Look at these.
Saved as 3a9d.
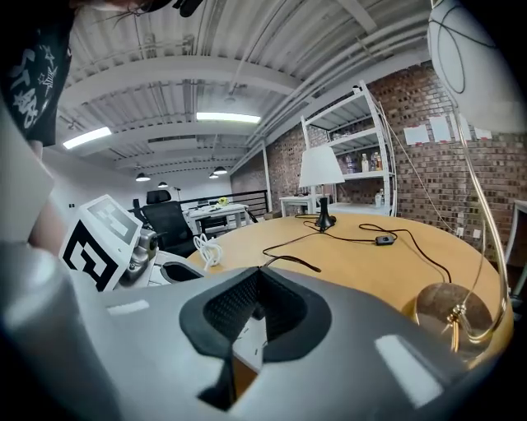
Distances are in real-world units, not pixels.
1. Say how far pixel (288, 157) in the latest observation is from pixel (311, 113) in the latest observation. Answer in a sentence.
The distance from pixel (288, 157) in the latest observation to pixel (311, 113) in the latest observation is 1.04 m.
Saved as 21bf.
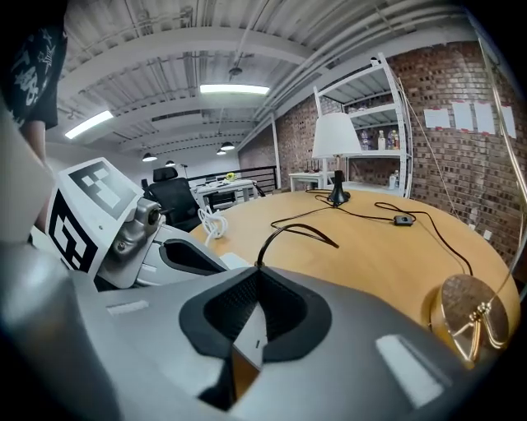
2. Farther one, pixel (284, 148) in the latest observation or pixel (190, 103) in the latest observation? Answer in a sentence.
Of the pair pixel (284, 148) in the latest observation and pixel (190, 103) in the latest observation, the one farther out is pixel (284, 148) in the latest observation.
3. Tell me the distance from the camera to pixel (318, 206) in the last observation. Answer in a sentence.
The picture puts pixel (318, 206) in the last observation at a depth of 0.45 m.
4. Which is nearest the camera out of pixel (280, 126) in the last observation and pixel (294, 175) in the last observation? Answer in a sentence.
The nearer to the camera, of pixel (280, 126) in the last observation and pixel (294, 175) in the last observation, is pixel (294, 175) in the last observation.
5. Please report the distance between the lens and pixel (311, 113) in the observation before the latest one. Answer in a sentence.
The range from the camera to pixel (311, 113) in the observation before the latest one is 1.82 m.
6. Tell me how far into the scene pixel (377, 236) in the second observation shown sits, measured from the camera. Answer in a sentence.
Pixel (377, 236) in the second observation shown is at a depth of 0.22 m.
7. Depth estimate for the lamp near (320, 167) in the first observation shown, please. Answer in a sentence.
The estimated depth of the lamp near (320, 167) in the first observation shown from the camera is 0.46 m.
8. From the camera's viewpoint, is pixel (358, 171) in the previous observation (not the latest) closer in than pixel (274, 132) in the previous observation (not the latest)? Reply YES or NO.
YES
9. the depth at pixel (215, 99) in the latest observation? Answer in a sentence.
Pixel (215, 99) in the latest observation sits 2.04 m from the camera.
